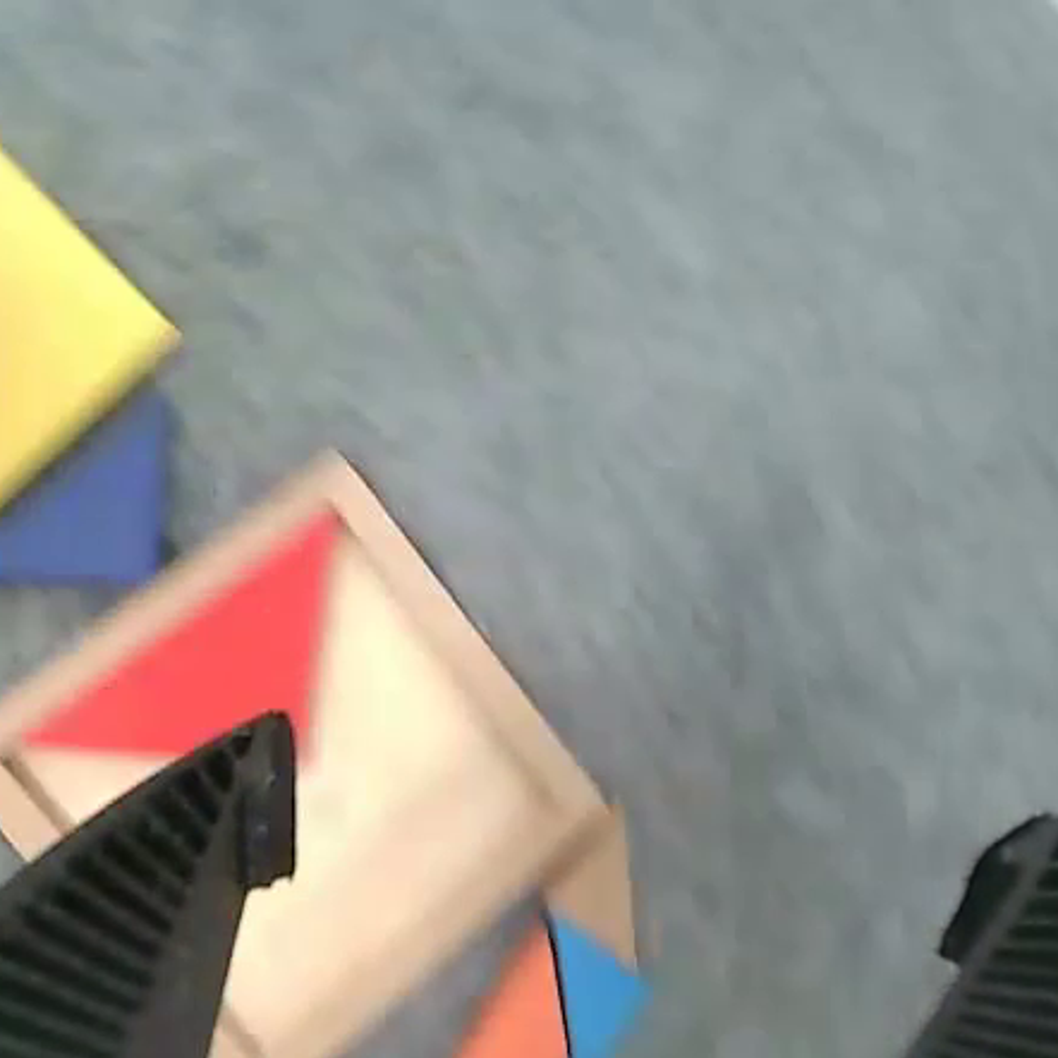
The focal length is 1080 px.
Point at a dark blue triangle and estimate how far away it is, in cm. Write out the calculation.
Pixel: (73, 515)
Edge pixels: (49, 472), (144, 580)
Size in pixels = √((144 − 49)² + (580 − 472)²) = 144 px
Physical size ≈ 3.6 cm
Depth = focal length × physical size / size in pixels = 1080 × 3.6 / 144 = 27.0 cm
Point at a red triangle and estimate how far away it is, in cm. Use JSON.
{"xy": [190, 657], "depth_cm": 27.0}
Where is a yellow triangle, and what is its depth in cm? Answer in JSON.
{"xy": [39, 333], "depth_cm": 27.0}
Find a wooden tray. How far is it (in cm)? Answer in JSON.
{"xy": [405, 829], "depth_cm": 28.7}
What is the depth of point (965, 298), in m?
0.34
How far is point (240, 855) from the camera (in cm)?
11.3
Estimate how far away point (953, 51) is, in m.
0.34
